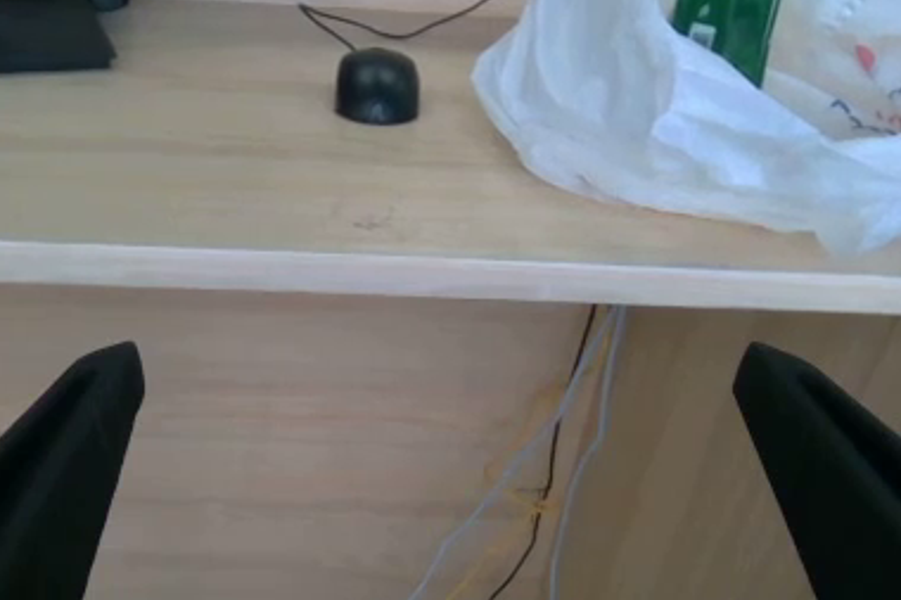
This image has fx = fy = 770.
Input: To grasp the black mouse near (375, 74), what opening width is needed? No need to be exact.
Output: 5 cm
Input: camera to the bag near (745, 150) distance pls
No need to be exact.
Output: 30 cm
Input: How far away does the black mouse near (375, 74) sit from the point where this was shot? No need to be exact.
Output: 45 cm
